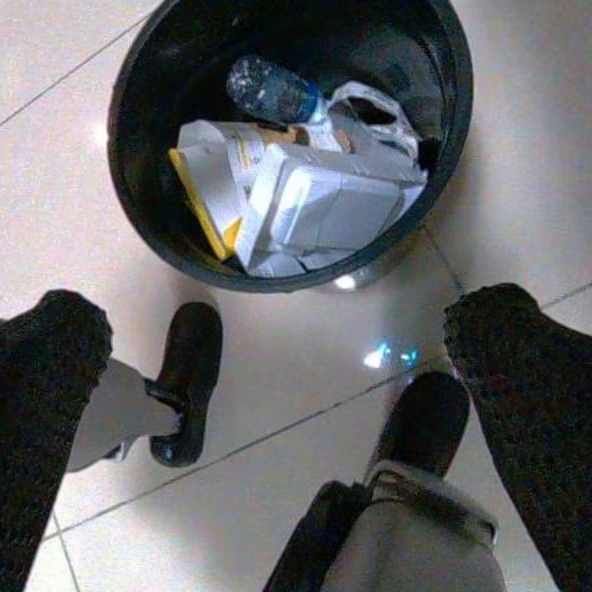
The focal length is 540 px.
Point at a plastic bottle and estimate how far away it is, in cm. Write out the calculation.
Position in the image: (266, 91)
Edges: (263, 119), (287, 70)
Span in the image = √((287 − 263)² + (119 − 70)²) = 55 px
Physical span ≈ 4.5 cm
Depth = focal length × physical span ÷ span in the image = 540 × 4.5 ÷ 55 = 44.2 cm
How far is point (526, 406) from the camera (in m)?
0.079
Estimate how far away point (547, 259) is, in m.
0.510
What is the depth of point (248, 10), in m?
0.418
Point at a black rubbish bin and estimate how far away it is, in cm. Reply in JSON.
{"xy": [299, 6], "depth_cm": 42.1}
